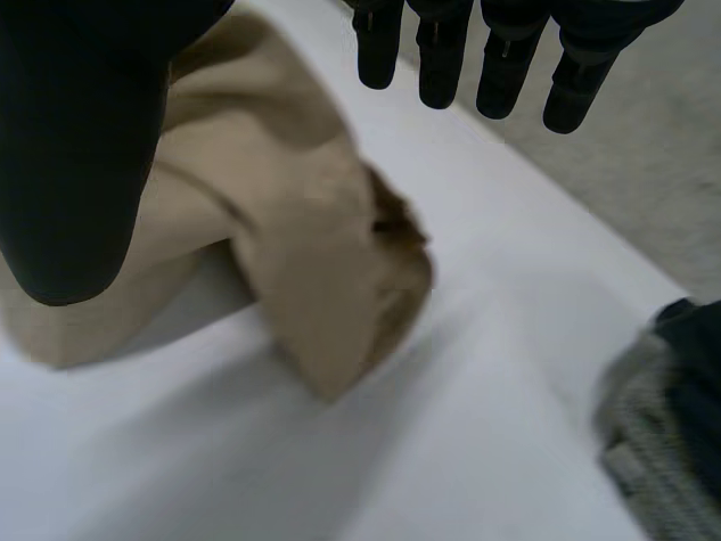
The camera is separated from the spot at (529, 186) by 57 centimetres.
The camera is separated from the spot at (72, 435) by 16 centimetres.
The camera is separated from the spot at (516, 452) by 25 centimetres.
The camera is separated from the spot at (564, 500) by 24 centimetres.
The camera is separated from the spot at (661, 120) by 54 centimetres.
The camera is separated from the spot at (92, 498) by 15 centimetres.
